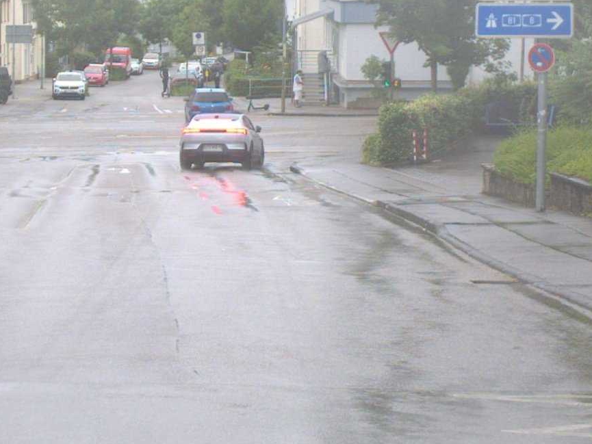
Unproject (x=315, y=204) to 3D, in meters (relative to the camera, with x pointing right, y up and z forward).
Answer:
(0.29, 0.26, 34.87)

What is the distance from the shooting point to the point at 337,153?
3462cm

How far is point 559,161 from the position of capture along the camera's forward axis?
37780 mm

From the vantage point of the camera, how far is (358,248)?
3461 centimetres

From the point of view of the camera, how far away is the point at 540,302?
2085 centimetres

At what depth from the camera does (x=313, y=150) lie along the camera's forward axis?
3460 cm

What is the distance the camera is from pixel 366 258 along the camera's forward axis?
114ft

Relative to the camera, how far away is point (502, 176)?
139 feet

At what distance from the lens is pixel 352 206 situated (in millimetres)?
34695

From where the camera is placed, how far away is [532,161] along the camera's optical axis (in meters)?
38.5
